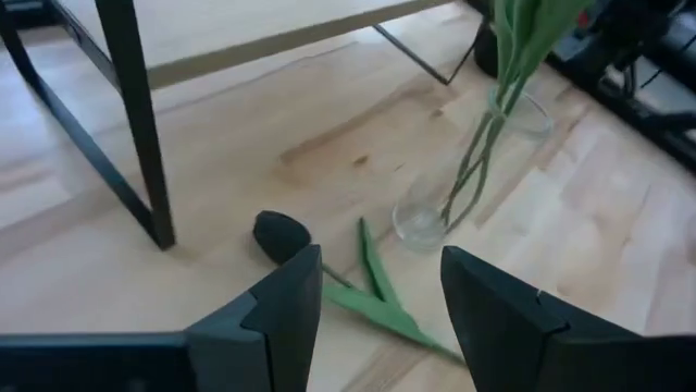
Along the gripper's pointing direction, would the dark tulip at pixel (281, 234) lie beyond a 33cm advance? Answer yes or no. no
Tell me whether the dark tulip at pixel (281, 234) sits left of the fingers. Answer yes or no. yes
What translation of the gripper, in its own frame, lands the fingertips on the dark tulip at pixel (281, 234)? 6.4cm to the left, then 6.2cm down, then 14.8cm forward
